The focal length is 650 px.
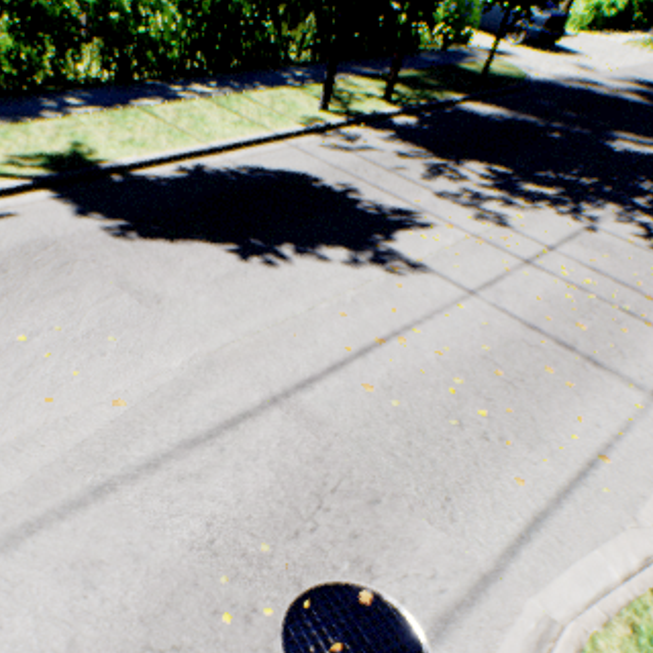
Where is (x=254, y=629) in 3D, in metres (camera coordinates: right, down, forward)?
(-0.53, 2.25, 4.51)

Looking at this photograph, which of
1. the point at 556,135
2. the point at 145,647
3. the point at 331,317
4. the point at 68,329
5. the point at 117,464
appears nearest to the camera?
the point at 145,647

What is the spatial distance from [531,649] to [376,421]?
8.85ft

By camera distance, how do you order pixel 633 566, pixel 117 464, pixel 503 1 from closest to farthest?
1. pixel 117 464
2. pixel 633 566
3. pixel 503 1

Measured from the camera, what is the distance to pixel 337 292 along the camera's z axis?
905 cm

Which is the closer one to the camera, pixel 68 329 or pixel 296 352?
pixel 68 329

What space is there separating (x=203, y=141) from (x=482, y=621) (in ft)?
32.0

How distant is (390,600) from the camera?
5080 millimetres

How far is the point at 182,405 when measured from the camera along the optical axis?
6.43m

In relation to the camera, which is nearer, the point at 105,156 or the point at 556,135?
the point at 105,156

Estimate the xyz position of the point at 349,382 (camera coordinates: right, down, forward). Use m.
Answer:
(0.23, 0.67, 7.44)

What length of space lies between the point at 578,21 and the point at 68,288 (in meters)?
30.1

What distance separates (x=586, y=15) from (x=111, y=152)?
26853mm

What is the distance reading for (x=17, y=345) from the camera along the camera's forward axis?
21.6ft

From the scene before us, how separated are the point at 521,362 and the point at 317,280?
283 cm

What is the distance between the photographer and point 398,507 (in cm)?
601

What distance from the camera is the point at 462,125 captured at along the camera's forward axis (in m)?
17.0

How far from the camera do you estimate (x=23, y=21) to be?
11669 mm

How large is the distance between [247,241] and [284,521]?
5165 mm

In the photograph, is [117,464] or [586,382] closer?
[117,464]

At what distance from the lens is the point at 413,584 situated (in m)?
5.29

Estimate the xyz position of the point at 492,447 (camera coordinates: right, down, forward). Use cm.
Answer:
(172, 132, 705)

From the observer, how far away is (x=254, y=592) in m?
4.78
